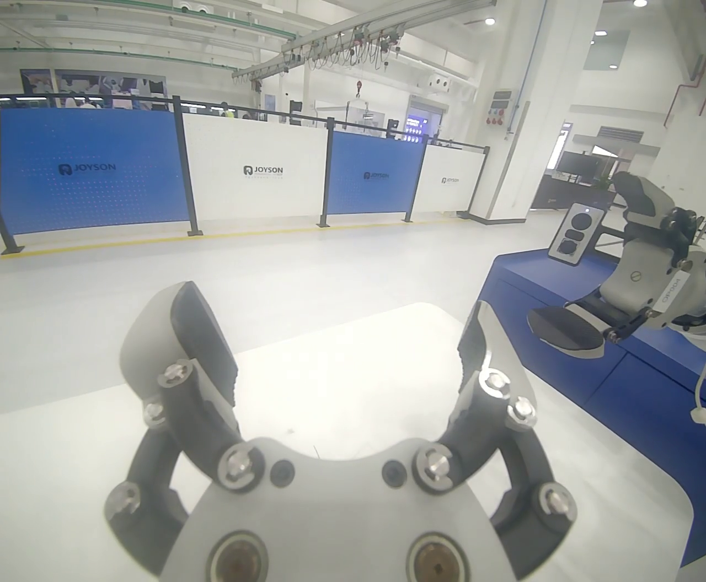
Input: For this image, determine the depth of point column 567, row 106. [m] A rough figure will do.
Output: approx. 3.5 meters
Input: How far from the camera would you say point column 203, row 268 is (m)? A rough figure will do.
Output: approx. 2.1 meters
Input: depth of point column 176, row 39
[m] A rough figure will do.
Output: approx. 4.3 meters
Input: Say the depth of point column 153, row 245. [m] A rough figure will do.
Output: approx. 2.4 meters
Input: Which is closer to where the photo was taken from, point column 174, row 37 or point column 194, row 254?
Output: point column 194, row 254
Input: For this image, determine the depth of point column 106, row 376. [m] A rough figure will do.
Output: approx. 1.2 meters
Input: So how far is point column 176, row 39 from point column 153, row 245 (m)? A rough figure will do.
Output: approx. 4.7 meters
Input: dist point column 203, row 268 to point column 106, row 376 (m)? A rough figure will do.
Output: approx. 1.1 meters
